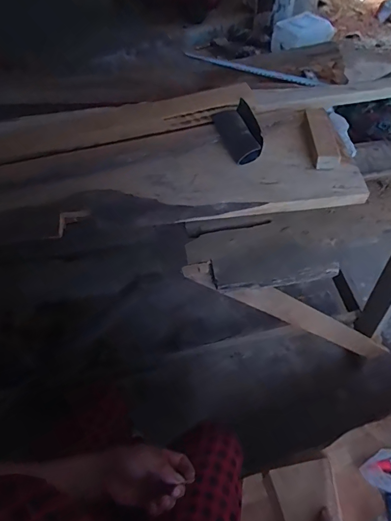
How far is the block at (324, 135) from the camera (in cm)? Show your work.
Endpoints: (315, 108), (329, 169)
True span ≈ 9.7 cm
Span in the image = √((329 - 315)² + (169 - 108)²) = 63 px
Focal length ≈ 390 px
Depth = focal length × true span / span in the image = 390 × 9.7 / 63 = 60.0 cm
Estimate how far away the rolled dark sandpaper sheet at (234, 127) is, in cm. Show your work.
Endpoints: (224, 110), (252, 162)
True span ≈ 9.1 cm
Span in the image = √((252 - 224)² + (162 - 110)²) = 59 px
Depth = focal length × true span / span in the image = 390 × 9.1 / 59 = 60.2 cm
